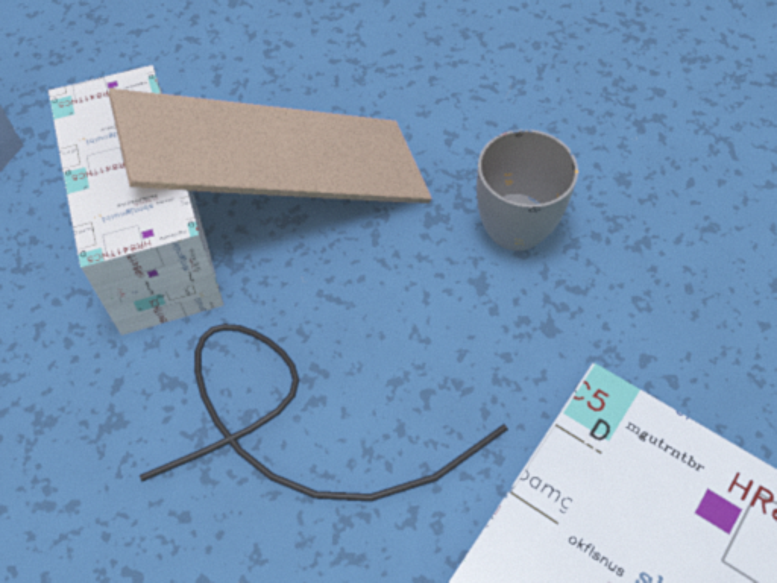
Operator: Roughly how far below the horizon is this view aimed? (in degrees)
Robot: 59
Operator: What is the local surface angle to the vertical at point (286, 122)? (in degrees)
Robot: 62
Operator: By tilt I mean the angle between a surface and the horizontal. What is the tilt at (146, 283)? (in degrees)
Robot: 90
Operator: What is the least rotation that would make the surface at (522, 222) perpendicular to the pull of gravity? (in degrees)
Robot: 87
